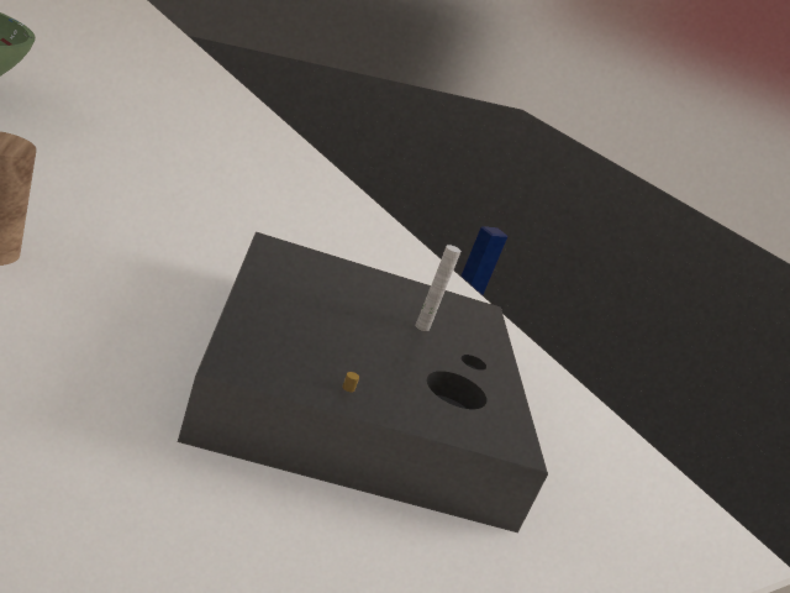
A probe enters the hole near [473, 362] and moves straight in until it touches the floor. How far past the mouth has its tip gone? 0.5 cm
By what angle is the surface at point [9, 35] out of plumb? 26°
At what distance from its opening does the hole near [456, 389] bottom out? 1.3 cm
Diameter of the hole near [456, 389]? 2.9 cm
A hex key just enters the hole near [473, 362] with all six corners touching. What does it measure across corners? 1.3 cm
